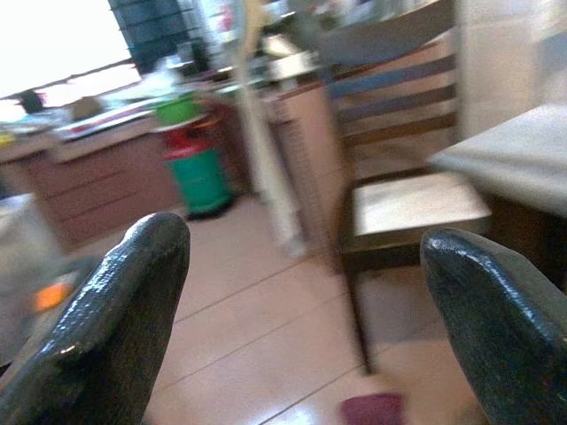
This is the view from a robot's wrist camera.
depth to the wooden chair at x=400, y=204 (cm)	89.1
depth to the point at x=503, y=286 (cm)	6.8
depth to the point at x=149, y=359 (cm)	7.1
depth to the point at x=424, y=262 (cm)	9.9
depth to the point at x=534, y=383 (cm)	6.2
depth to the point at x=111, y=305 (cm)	6.2
